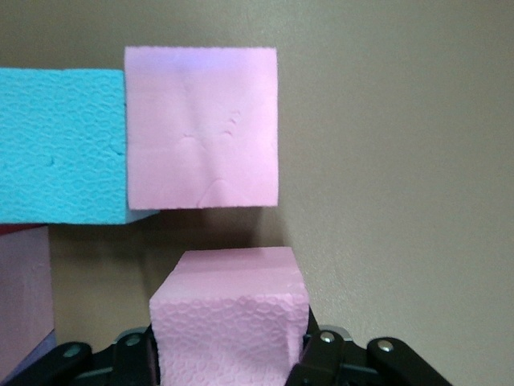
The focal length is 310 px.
Find the true width of the pink block at (202, 150).
A) 0.059 metres
B) 0.122 metres
C) 0.085 metres
D) 0.041 metres
-> A
